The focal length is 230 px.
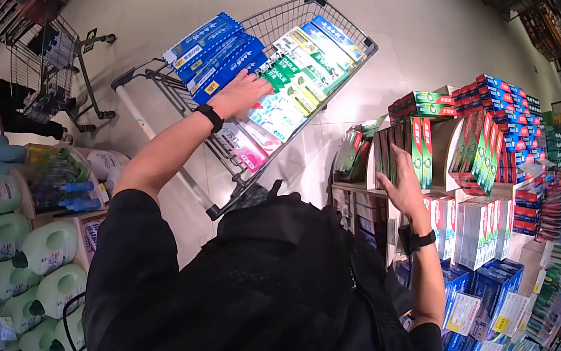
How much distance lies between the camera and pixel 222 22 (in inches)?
22.34

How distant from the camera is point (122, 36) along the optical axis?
4.578 feet

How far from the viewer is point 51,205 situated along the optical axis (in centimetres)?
62.2

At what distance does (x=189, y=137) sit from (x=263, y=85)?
253 millimetres

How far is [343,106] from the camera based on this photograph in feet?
5.36

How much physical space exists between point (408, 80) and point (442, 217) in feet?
4.98

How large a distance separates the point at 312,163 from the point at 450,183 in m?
1.00

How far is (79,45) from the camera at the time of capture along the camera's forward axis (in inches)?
38.20

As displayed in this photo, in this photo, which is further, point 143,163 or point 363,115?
point 363,115

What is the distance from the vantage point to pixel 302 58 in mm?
718

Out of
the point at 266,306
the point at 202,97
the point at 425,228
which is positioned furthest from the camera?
the point at 202,97

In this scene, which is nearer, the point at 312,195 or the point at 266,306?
the point at 266,306

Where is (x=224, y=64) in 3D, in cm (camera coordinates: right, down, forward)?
(-13.9, -29.1, 54.0)

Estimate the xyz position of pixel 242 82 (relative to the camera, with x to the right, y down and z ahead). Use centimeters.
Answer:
(-8.5, -21.6, 50.2)

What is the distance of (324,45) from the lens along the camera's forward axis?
2.394ft

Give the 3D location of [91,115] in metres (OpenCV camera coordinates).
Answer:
(-1.560, -0.518, 1.397)

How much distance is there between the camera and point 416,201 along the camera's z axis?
1.430 feet

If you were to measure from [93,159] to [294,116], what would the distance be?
4.111 feet

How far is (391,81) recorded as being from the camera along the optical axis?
5.499ft

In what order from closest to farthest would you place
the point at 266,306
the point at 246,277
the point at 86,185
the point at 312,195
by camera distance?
the point at 266,306 < the point at 246,277 < the point at 86,185 < the point at 312,195

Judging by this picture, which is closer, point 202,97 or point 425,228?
point 425,228

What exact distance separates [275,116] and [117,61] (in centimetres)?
176.4

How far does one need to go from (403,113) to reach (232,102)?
72.8 centimetres
